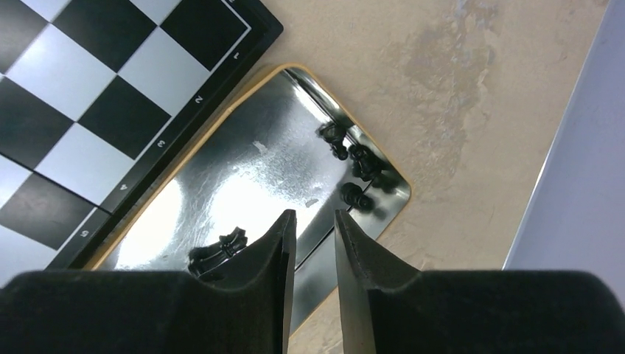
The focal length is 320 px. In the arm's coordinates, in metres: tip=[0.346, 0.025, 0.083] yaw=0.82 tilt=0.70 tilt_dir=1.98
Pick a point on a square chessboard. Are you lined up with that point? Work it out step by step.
Square chessboard: at (122, 69)
Spot straight below the gripper: (281, 177)
Gap right in the picture: about -0.083 m
Gap up in the picture: about 0.067 m
Picture right, in the arm's axes = (cos(yaw), sin(yaw)) = (cos(0.82), sin(0.82)) = (0.682, 0.731)
Picture up, in the arm's axes = (-sin(yaw), cos(yaw)) = (-0.731, 0.682)
Move = gap right * picture right + gap up * picture up = -0.083 * (0.682, 0.731) + 0.067 * (-0.731, 0.682) = (-0.106, -0.015) m
Target = tip + move = (0.346, 0.025) + (-0.106, -0.015) = (0.240, 0.010) m
Length of the move = sqrt((-0.106)^2 + (-0.015)^2) = 0.107 m
Lined up (within 0.02 m)? 0.107 >= 0.02, so no
